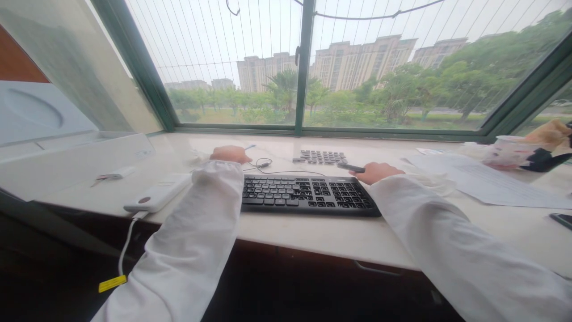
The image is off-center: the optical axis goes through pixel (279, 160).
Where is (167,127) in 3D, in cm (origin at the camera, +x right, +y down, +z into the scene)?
(-81.7, -31.7, 101.3)

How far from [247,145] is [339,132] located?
0.550 meters

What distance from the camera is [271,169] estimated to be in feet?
1.540

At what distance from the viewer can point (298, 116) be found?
0.776 meters

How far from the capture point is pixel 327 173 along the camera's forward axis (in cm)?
43.7

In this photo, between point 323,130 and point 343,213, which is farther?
point 323,130

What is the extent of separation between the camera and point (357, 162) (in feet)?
1.649

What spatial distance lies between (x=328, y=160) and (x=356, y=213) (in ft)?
0.936

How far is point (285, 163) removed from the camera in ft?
1.672

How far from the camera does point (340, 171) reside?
0.449 meters

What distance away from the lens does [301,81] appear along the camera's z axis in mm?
646

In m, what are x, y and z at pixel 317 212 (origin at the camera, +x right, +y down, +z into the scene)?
(0.080, 0.142, 0.284)

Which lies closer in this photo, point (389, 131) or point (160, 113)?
point (389, 131)

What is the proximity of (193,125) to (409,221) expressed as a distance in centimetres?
127.4

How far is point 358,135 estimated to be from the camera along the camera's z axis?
81.5cm

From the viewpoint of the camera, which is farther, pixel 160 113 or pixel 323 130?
pixel 160 113

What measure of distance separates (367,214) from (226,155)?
33.0 centimetres

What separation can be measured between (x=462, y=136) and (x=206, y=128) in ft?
5.096

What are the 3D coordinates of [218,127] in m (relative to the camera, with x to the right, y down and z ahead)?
(-0.444, -0.322, 1.016)

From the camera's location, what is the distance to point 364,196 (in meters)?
0.322

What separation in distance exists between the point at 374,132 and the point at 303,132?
410 mm

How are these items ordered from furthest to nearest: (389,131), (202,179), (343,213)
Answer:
1. (389,131)
2. (343,213)
3. (202,179)

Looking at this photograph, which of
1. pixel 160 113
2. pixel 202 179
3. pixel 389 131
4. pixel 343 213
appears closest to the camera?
pixel 202 179
